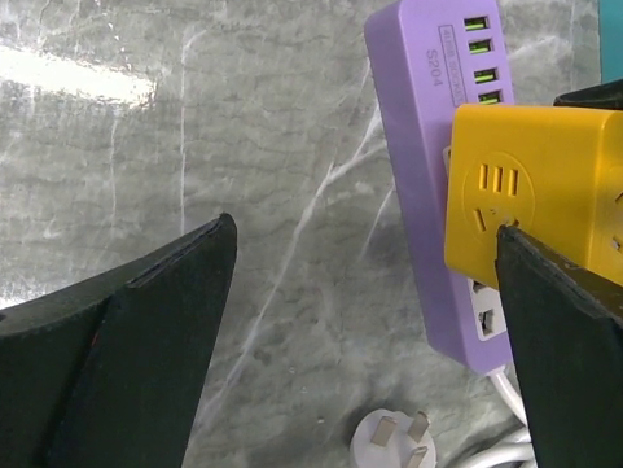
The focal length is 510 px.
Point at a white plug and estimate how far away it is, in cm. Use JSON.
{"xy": [391, 447], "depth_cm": 20.5}
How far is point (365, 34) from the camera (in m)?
0.218
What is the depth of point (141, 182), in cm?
18.0
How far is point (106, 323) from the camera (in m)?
0.082
